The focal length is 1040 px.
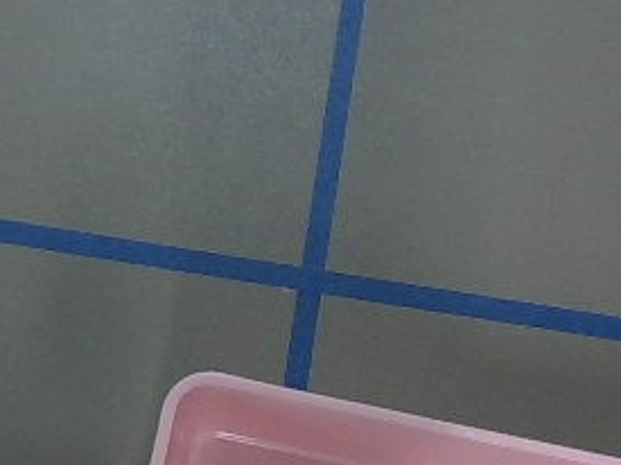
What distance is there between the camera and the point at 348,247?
457 mm

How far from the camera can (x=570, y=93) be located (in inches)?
19.24

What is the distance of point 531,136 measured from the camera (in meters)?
0.48

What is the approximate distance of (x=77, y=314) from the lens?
1.425ft

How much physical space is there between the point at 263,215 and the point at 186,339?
0.210 feet

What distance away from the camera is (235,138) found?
1.522ft

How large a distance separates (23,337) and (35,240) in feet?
0.14

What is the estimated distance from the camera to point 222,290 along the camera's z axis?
0.45 meters

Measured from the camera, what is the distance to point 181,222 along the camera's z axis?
1.479 ft

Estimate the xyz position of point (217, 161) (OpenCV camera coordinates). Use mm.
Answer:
(-41, -31, 460)

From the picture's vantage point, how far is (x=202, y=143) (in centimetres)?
46.1

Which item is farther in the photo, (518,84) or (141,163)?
(518,84)

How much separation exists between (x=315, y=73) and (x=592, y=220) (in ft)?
0.45

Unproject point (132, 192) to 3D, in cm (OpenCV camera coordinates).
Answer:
(-7.7, -1.7, 45.1)

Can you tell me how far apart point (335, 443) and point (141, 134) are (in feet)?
0.53

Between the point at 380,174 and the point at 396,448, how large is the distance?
13.5 cm

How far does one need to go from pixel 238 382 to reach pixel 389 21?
21.8 cm

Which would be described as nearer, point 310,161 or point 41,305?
point 41,305

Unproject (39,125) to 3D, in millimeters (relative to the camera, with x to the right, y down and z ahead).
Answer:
(-119, -47, 454)

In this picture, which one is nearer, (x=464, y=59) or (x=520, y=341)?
(x=520, y=341)

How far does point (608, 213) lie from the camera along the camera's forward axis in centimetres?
47.6
